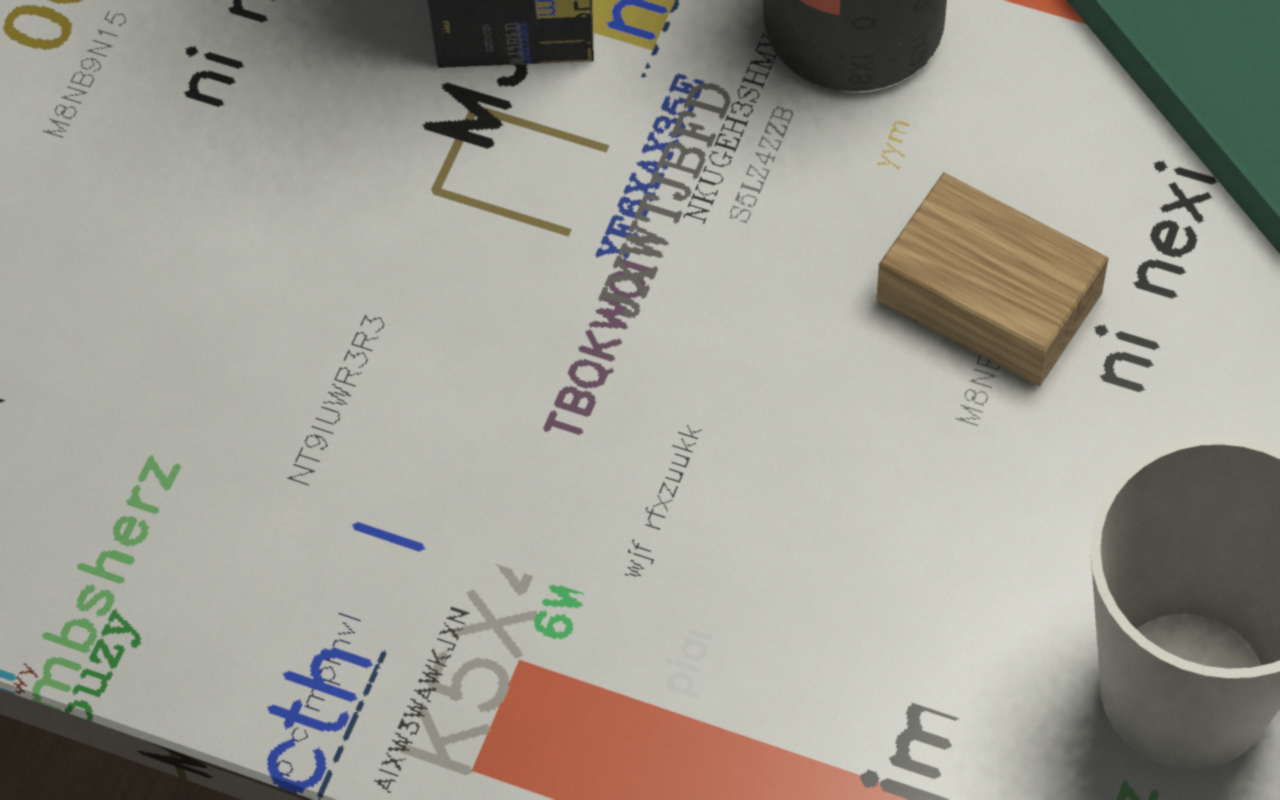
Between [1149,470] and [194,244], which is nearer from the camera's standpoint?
[1149,470]

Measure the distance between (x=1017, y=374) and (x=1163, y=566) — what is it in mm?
104

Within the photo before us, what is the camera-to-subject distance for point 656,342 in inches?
45.34

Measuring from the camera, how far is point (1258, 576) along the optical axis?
1.059m

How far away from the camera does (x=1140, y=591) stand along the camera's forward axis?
1.071 meters

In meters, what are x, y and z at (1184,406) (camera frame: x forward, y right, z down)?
(1.133, 0.186, 0.002)

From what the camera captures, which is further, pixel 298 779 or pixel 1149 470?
pixel 298 779

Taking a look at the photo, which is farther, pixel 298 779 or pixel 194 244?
pixel 194 244

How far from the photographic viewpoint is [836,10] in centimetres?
114.9

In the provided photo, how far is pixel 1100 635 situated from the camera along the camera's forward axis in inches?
40.30

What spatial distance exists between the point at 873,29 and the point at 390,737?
0.982 ft

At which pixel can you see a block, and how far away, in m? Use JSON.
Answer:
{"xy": [991, 278], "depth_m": 1.129}

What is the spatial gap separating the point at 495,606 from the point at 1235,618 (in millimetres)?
244

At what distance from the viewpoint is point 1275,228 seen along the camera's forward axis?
1153 millimetres

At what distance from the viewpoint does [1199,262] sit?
3.805 ft

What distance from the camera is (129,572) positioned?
111.6 centimetres

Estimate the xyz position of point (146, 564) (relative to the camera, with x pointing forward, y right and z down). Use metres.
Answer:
(1.118, -0.166, 0.055)

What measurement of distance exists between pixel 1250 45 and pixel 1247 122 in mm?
33
